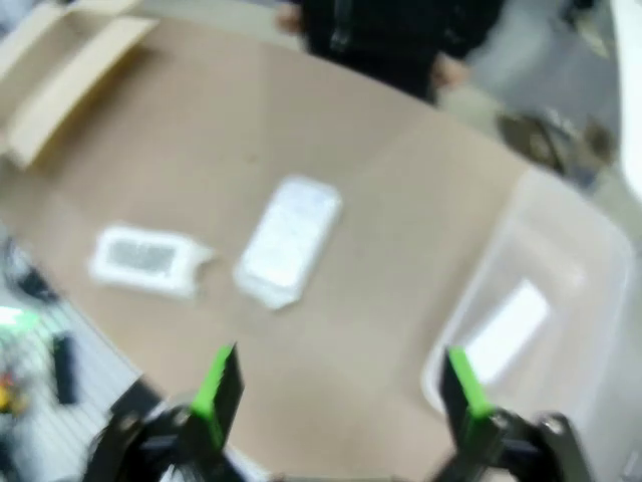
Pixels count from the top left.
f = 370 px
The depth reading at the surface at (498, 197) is 447 millimeters.
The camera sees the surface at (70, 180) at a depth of 527 millimeters.
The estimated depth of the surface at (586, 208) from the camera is 421 millimeters.
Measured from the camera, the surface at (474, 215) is 443 millimeters away.
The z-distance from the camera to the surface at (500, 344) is 391 millimeters.
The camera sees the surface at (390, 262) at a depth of 437 millimeters.
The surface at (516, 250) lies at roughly 434 millimeters from the camera.
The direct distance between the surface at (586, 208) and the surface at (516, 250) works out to 139 millimeters.
